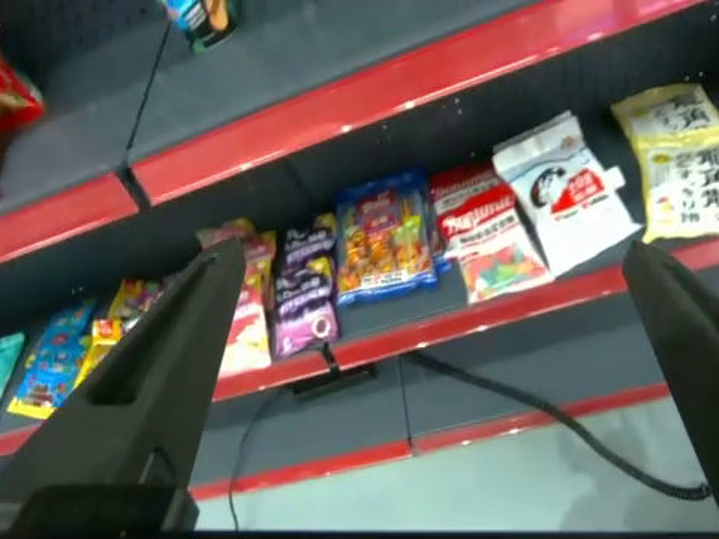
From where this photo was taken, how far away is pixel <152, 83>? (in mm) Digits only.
548

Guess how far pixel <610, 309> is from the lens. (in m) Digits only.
1.024

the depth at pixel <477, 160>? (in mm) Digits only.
844

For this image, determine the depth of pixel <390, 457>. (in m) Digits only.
1.078

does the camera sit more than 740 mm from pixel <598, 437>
Yes.

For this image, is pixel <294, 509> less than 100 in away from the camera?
Yes.

